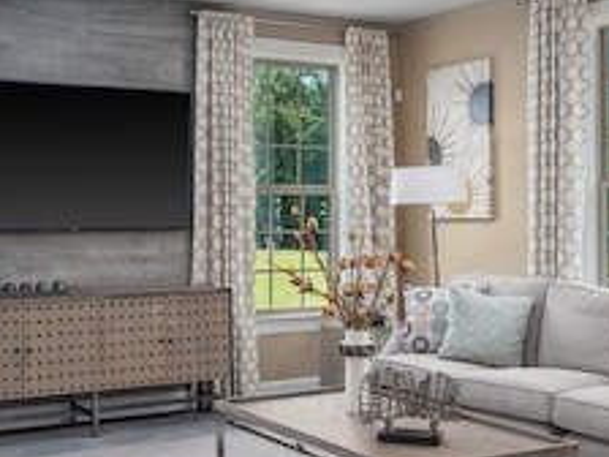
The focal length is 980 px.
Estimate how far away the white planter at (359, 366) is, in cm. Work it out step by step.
Opposite edges: (356, 329), (356, 414)
Physical size: about 35.3 cm
Apparent size = 414 - 329 = 85 px
Depth = focal length * physical size / apparent size = 980 * 35.3 / 85 = 407.0 cm
